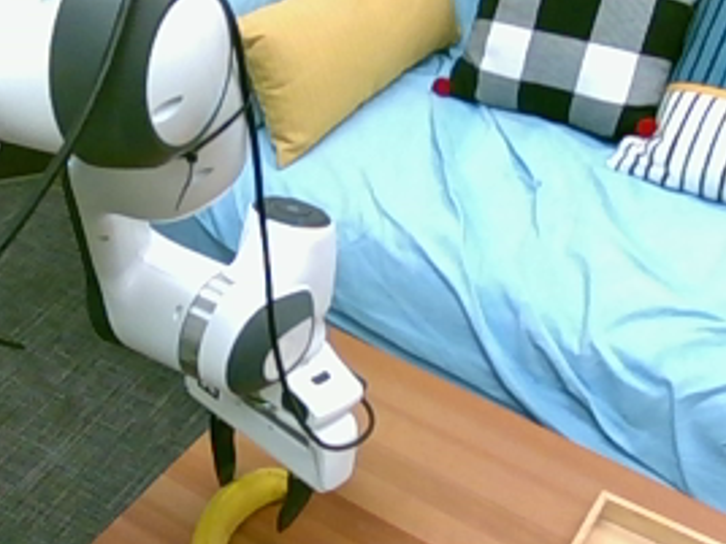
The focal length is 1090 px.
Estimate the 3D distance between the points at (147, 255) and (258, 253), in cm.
9.0
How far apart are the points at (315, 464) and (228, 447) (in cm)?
14.2
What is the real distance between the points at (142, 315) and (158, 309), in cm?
1.5
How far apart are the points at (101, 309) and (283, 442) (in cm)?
23.4
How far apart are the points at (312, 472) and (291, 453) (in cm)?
2.9
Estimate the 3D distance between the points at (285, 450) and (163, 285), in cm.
23.2
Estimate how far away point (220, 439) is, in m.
1.124
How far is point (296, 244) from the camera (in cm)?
89.9
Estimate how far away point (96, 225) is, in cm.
80.0
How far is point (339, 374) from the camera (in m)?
1.004
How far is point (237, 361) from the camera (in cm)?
86.4
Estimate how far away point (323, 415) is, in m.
0.972
